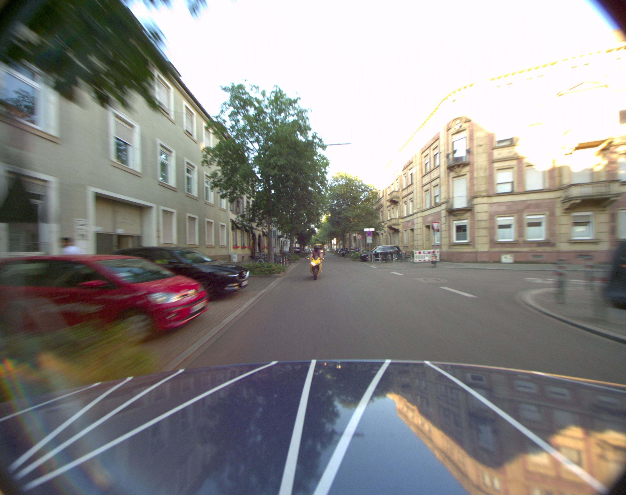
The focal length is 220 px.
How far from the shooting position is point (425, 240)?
22.7 meters

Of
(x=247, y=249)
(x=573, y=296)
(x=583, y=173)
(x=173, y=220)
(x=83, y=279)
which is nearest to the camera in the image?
(x=83, y=279)

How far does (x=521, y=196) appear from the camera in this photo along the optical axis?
15.9 metres

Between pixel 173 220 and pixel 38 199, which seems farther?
pixel 173 220

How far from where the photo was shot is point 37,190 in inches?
274

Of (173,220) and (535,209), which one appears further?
(535,209)

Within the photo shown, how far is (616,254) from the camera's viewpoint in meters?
5.11

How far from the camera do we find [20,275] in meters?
3.64

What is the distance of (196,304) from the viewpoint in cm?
450

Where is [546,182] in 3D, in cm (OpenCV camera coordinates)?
(1620, -471, 1535)

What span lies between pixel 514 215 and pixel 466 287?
40.1ft

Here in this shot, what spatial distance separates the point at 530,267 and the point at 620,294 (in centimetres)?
1255

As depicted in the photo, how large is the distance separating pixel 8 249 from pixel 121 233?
14.0 feet

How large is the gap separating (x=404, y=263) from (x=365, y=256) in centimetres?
443

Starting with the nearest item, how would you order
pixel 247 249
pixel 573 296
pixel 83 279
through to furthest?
pixel 83 279, pixel 573 296, pixel 247 249

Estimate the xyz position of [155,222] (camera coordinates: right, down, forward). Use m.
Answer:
(-8.52, -1.47, 11.83)

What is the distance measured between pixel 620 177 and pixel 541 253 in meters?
6.24

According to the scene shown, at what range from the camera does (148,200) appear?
11333mm

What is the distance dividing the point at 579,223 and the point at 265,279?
22589 mm

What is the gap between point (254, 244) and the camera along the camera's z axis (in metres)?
31.2

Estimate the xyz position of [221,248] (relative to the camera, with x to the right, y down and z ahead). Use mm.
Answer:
(-8318, -147, 19714)

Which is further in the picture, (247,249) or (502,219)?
(247,249)

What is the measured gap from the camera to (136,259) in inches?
275
